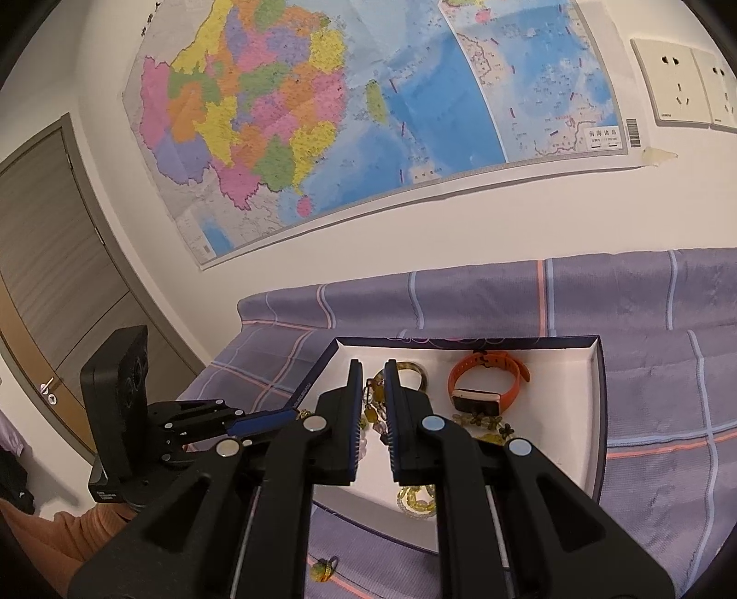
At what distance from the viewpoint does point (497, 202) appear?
0.27 m

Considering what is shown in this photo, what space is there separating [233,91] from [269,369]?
0.44 metres

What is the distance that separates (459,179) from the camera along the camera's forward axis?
269 millimetres

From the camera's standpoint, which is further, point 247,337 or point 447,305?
point 247,337

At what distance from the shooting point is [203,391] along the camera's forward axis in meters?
0.43

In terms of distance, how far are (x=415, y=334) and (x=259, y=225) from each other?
0.33 m

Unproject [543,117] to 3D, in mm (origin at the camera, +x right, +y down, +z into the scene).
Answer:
(159, -166, 185)

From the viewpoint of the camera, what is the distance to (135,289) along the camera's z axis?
1.07 meters

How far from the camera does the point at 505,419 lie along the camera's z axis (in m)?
0.20

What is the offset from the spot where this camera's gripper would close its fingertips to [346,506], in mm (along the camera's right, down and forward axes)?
(-22, 142, 63)

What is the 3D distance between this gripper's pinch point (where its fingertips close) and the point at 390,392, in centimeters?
3.2

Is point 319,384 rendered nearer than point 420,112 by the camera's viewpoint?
No

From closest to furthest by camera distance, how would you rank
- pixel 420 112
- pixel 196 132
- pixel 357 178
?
1. pixel 420 112
2. pixel 357 178
3. pixel 196 132

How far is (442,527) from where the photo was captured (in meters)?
0.05

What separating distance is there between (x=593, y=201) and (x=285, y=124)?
1.236 ft

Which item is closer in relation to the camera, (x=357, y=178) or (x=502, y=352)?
(x=502, y=352)

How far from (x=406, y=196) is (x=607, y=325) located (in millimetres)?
271

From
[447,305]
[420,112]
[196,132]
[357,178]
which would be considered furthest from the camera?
[196,132]

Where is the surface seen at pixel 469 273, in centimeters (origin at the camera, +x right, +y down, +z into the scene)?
(11.7, -2.8, 32.3)

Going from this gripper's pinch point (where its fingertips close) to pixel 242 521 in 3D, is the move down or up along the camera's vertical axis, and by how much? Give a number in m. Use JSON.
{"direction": "down", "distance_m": 0.021}

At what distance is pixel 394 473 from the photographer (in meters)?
0.07

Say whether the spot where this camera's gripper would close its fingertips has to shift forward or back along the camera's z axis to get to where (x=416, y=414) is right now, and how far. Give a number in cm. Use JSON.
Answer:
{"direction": "back", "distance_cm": 4.2}

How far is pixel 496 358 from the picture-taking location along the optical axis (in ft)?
0.79

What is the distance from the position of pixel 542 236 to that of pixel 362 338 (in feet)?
0.79

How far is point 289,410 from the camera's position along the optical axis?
209 mm

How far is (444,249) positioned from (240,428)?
0.29 meters

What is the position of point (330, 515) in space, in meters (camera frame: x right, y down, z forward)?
(-0.036, 0.189, 0.190)
